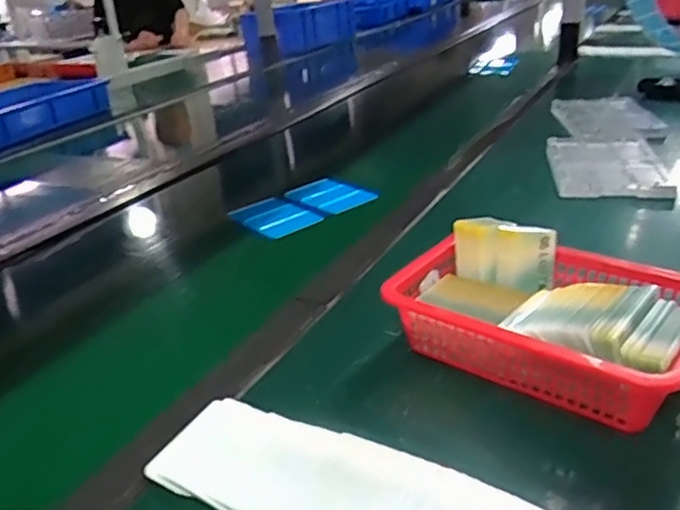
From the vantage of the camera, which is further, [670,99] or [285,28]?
[285,28]

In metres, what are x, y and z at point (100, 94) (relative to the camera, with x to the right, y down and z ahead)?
(-0.650, -0.435, 1.649)

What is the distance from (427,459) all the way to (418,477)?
0.041ft

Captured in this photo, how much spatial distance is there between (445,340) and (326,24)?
2467mm

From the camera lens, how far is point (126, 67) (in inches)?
92.11

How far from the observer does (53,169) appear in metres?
1.423

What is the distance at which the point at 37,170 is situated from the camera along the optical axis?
138.9cm

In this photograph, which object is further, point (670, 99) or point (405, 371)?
point (670, 99)

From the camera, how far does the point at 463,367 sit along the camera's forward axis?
50.2 cm

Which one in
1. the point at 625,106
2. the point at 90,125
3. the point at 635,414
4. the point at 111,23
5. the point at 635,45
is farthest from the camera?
the point at 111,23

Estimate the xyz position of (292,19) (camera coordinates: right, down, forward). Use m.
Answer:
(-0.192, -0.954, 2.509)

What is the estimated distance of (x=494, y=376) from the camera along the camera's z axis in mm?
492

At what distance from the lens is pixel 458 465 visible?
1.331ft

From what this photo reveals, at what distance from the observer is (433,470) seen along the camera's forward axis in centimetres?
40.5

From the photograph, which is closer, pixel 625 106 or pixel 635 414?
pixel 635 414

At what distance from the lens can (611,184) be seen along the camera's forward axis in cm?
83.3

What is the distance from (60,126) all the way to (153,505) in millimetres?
1439

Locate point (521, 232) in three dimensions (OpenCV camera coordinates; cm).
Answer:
(15.8, -1.9, 55.2)

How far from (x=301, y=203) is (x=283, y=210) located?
0.103 feet

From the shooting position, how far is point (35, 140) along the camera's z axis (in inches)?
59.31

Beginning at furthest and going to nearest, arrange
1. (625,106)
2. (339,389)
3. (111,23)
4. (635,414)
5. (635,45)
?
1. (111,23)
2. (635,45)
3. (625,106)
4. (339,389)
5. (635,414)

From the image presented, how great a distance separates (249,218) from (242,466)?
1.445ft

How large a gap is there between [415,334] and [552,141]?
2.064 feet
